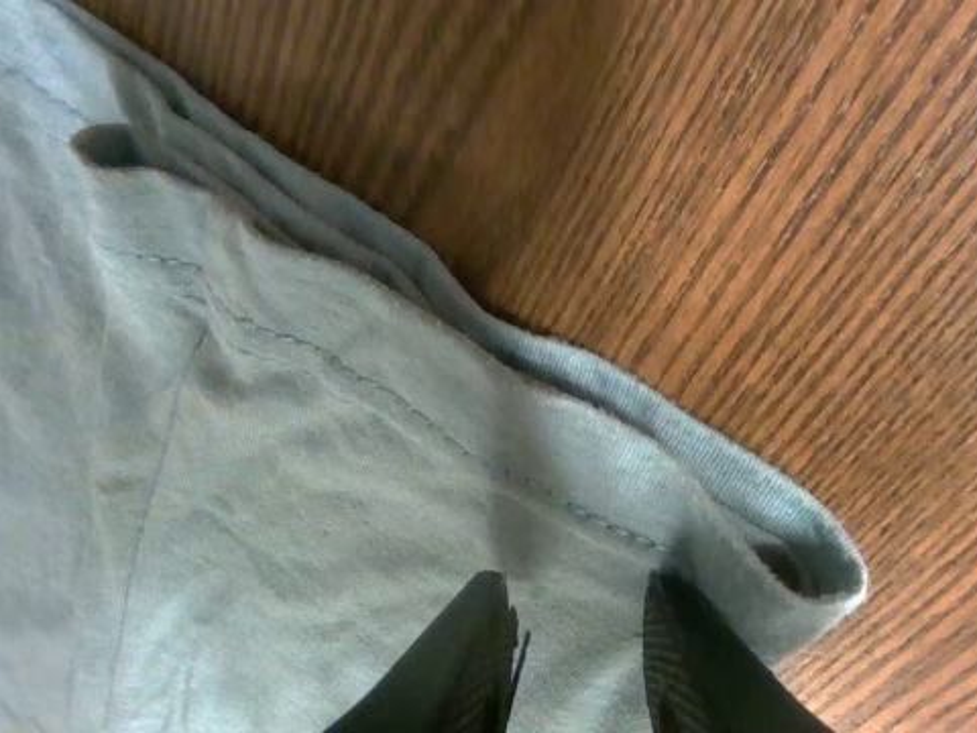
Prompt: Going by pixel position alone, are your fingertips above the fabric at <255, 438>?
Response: no

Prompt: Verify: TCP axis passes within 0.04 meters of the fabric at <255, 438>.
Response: no

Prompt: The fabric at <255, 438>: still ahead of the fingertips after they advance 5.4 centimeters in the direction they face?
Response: no

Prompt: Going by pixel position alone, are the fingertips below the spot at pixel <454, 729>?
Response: no

